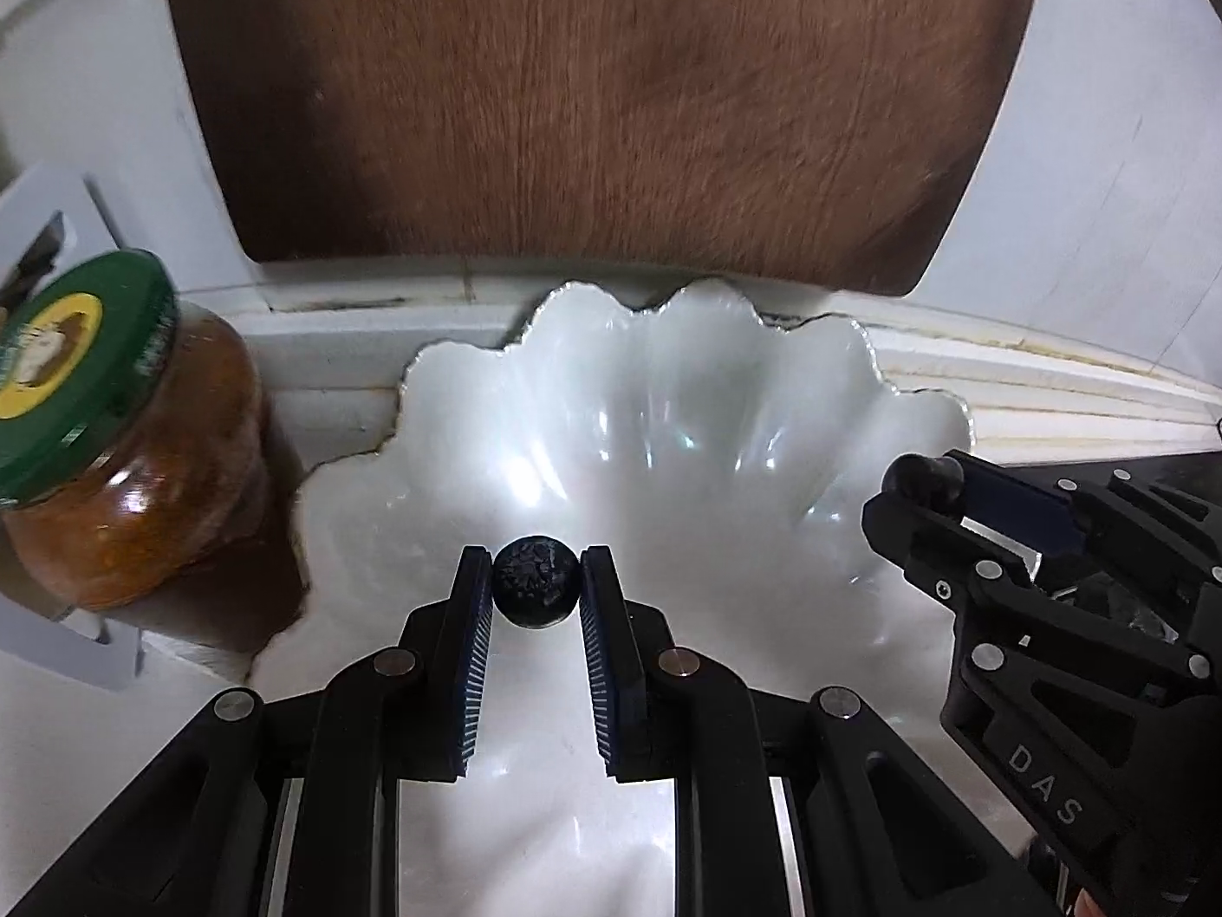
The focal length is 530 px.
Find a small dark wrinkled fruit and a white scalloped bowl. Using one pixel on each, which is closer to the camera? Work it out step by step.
Small dark wrinkled fruit: at (538, 578), depth ≈ 11.4 cm
White scalloped bowl: at (716, 445), depth ≈ 22.6 cm
Compare the depths: 11.4 < 22.6
Answer: small dark wrinkled fruit
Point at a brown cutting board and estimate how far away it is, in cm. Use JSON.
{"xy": [716, 54], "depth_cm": 11.4}
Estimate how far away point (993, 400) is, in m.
0.254
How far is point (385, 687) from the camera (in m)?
0.071
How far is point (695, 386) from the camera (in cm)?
22.2
